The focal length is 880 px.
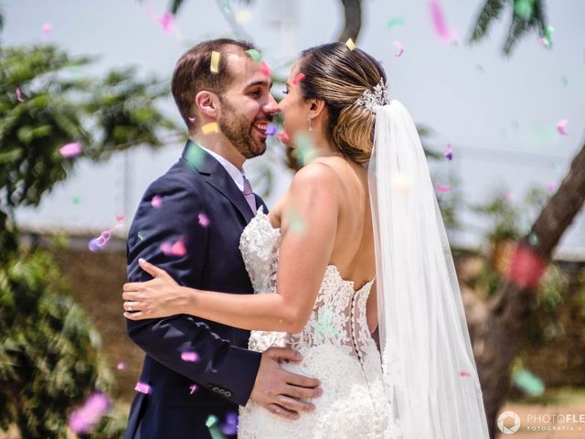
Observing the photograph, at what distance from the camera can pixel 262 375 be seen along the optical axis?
9.36 feet

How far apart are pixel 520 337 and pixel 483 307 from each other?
111 centimetres

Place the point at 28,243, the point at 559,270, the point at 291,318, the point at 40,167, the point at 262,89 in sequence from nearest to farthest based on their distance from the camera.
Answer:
the point at 291,318 < the point at 262,89 < the point at 40,167 < the point at 28,243 < the point at 559,270

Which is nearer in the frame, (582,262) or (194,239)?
(194,239)

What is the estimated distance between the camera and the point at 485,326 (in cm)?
655

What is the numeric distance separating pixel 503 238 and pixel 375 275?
928 cm

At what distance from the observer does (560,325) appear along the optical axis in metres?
13.2

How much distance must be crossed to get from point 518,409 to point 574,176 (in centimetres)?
669

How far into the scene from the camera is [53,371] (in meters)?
5.93

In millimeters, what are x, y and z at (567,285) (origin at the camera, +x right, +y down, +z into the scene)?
(4028, 972, 12961)

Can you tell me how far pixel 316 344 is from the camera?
2.94 metres

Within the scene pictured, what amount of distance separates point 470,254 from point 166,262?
377 inches

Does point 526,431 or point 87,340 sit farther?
point 526,431

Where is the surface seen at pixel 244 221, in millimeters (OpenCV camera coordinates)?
(-171, 8, 3152)

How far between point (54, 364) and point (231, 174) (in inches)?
126

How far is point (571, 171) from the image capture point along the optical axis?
6.01m

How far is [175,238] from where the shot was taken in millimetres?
2863

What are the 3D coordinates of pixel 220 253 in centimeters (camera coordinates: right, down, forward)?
(-24, 12, 300)

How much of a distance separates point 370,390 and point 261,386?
0.37 metres

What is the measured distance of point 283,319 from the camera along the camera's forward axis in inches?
109

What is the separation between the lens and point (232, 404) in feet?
9.83

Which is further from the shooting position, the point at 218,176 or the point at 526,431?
the point at 526,431

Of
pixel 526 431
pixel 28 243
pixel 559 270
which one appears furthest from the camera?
pixel 559 270
